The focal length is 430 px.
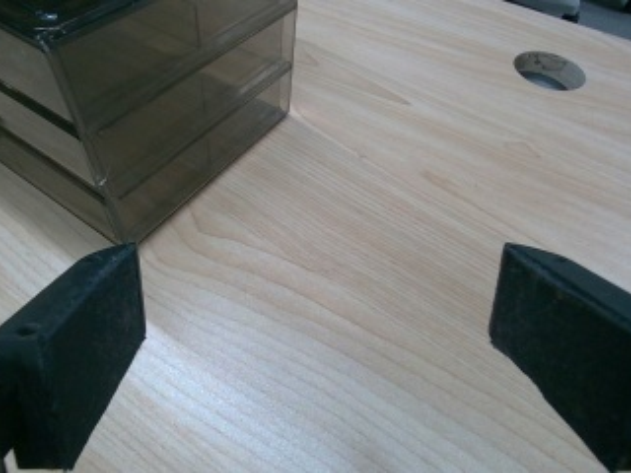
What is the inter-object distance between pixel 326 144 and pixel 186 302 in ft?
0.41

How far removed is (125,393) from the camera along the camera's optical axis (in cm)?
16.0

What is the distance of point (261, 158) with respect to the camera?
243mm

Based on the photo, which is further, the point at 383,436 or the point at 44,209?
the point at 44,209

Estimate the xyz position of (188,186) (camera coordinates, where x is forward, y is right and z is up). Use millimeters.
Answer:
(210, -64, 25)

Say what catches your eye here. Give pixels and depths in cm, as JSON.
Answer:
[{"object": "box", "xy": [109, 97], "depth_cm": 14.3}]

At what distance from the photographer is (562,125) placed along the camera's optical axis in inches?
11.22

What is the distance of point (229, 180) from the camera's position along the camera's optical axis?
231 mm

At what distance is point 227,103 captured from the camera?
0.669 ft

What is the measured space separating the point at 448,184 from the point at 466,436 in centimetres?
13.2

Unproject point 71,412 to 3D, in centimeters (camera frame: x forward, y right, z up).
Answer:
(6.4, -3.8, -2.8)

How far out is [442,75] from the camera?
308 millimetres

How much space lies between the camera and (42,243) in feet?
0.64

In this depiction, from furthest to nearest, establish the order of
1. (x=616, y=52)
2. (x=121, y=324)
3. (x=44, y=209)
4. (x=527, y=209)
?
(x=616, y=52) → (x=527, y=209) → (x=44, y=209) → (x=121, y=324)

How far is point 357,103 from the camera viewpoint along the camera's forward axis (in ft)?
0.92

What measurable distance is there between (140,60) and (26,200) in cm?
11.6

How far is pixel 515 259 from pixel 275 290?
0.392ft

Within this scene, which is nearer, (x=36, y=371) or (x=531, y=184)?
(x=36, y=371)
